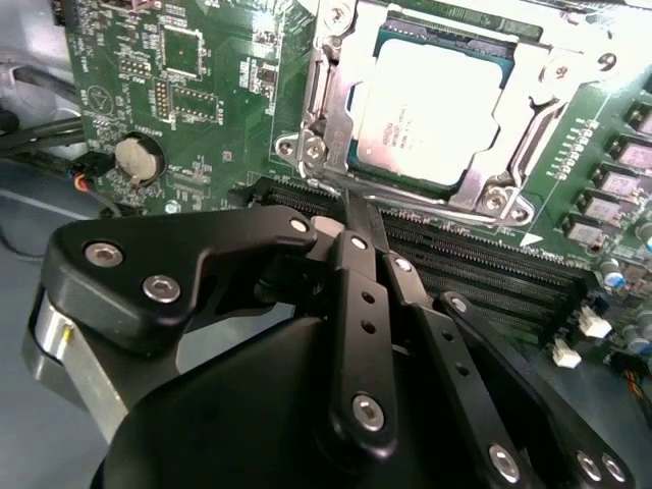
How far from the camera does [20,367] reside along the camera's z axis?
0.453 feet

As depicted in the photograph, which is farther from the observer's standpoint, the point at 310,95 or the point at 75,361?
the point at 310,95

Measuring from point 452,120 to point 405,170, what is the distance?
0.024m

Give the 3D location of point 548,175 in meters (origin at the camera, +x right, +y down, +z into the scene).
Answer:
(0.080, -0.023, 0.143)

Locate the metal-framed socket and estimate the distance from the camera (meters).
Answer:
[318,97], 0.142 meters

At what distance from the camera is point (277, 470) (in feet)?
0.191

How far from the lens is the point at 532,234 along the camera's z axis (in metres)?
0.158

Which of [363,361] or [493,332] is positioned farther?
[493,332]

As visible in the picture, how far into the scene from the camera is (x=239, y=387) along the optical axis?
0.222 feet

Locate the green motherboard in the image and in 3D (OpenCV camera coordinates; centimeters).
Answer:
(195,92), at (-5.1, -5.9, 15.9)

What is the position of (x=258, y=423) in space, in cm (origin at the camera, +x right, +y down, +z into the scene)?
(-1.0, 2.9, 6.3)

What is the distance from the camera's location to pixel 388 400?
0.224 ft

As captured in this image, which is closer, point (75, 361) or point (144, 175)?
point (75, 361)

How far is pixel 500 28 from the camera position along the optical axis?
0.120 metres

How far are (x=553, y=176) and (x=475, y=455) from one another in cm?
11.3

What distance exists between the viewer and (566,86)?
0.123 m

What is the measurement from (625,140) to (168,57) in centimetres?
16.3

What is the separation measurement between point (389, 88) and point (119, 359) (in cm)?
11.1

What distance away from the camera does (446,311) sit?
118 mm
